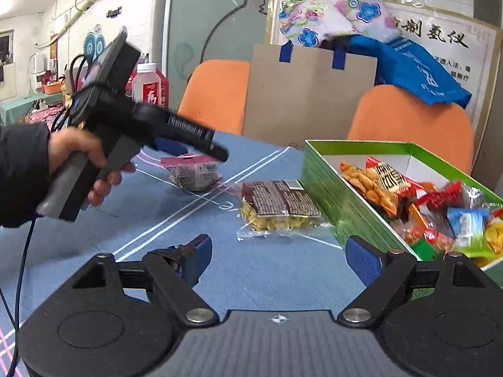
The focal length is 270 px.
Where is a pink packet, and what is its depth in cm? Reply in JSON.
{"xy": [195, 171], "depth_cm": 32.1}
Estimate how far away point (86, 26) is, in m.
1.71
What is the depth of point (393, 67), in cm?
65.2
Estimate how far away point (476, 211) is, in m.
0.20
